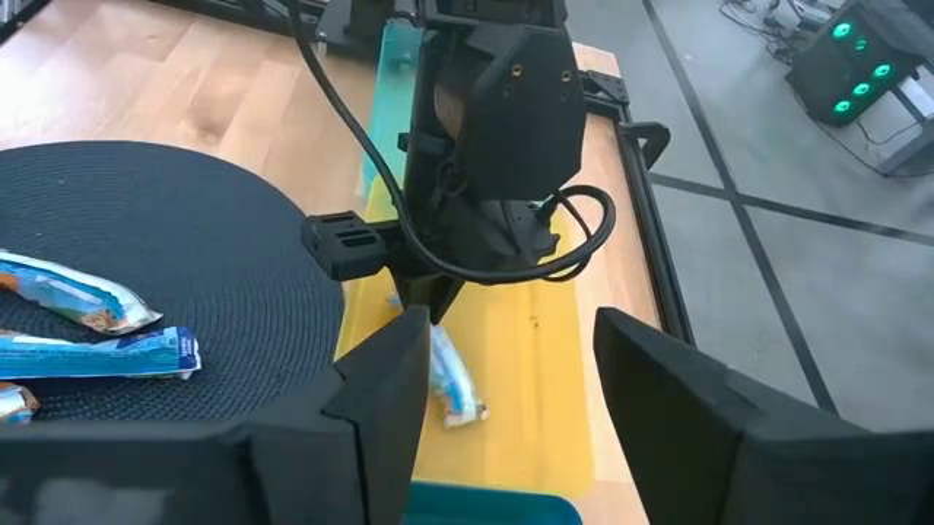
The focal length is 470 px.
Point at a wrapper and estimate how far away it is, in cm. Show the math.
Position in the image: (95, 301)
Opposite edges: (65, 317), (84, 274)
Apparent size = √((84 - 65)² + (317 - 274)²) = 47 px
Real size ≈ 3.4 cm
Depth = focal length × real size / apparent size = 470 × 3.4 / 47 = 34.0 cm
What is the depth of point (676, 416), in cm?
7.0
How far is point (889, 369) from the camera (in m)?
1.80
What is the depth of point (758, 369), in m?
1.63
